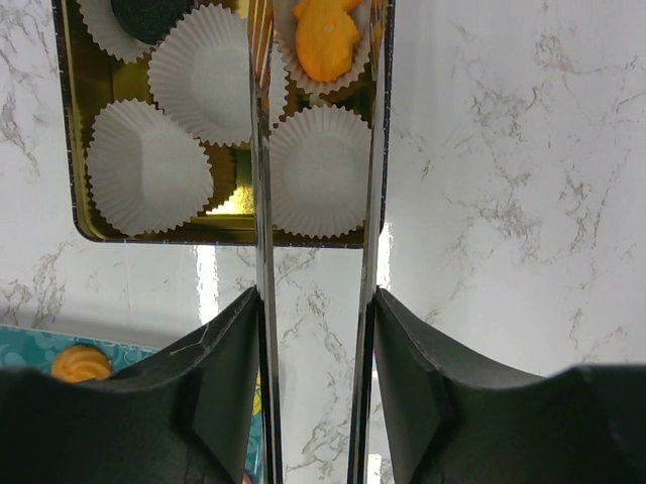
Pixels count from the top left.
With x increasing to the right across the image, is the x-coordinate of the orange flower cookie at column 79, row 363 less than that of the white paper cup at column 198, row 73?
=> yes
When laying out callouts, which side of the white paper cup, right or left, is farther from the gripper?
=> left
If the image centre were the origin and the x-axis pointed right, would the orange flower cookie's x value be negative or positive?
=> negative
Turn the image upside down: which of the white paper cup or the orange flower cookie would now appear higher?
=> the orange flower cookie
If you crop this photo a little at a time from the bottom edge, which of the orange flower cookie or the white paper cup gets cut off first?
=> the orange flower cookie
